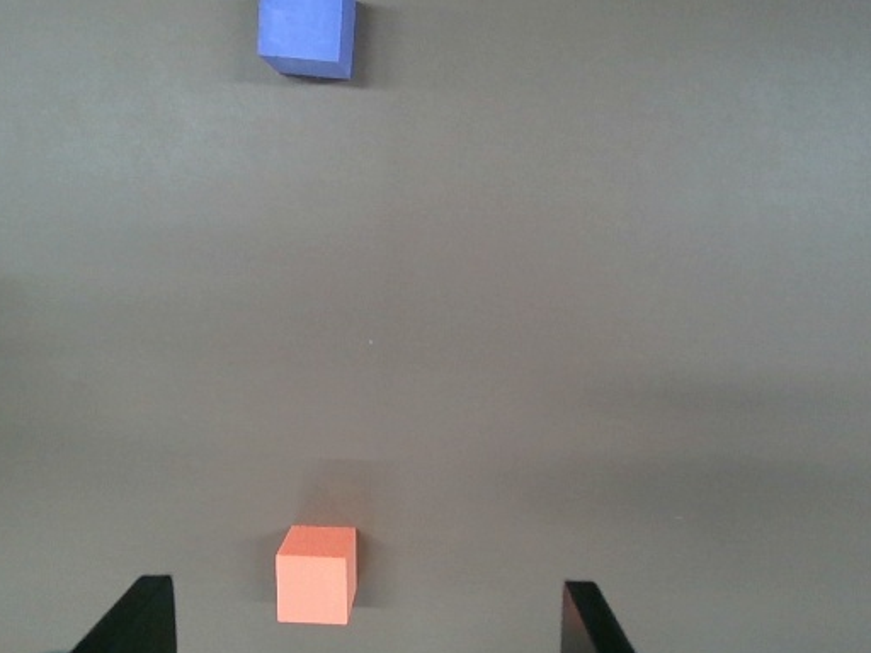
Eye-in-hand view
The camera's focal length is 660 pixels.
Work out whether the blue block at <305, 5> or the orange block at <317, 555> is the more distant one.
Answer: orange block
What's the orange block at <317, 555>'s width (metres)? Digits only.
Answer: 0.068
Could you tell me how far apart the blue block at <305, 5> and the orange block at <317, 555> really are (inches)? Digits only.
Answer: 16.8
